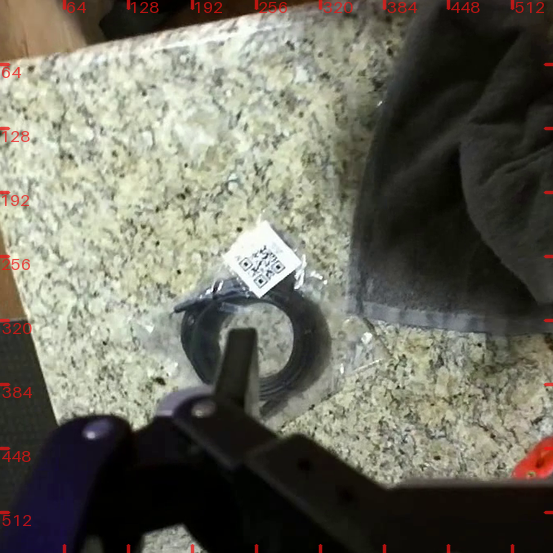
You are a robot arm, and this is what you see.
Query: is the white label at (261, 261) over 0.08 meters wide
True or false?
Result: false
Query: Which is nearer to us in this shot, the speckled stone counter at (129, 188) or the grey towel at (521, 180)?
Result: the grey towel
